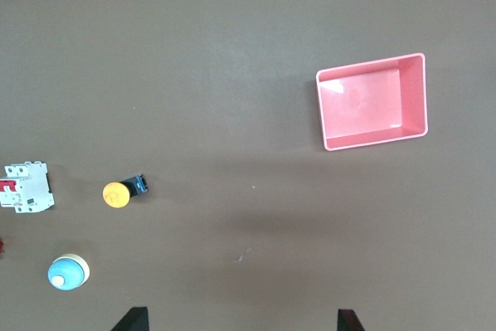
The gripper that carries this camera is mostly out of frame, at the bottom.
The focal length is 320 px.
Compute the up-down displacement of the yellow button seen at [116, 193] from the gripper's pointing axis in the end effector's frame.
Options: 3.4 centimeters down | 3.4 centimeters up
3.4 centimeters up
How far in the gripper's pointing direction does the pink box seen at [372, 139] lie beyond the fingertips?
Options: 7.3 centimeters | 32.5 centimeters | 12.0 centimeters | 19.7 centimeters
32.5 centimeters
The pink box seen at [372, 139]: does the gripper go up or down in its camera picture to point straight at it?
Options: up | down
up
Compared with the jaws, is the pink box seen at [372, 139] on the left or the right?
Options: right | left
right
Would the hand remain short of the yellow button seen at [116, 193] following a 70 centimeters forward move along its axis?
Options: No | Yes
No
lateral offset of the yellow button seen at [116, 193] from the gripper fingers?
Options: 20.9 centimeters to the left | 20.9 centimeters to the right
20.9 centimeters to the left
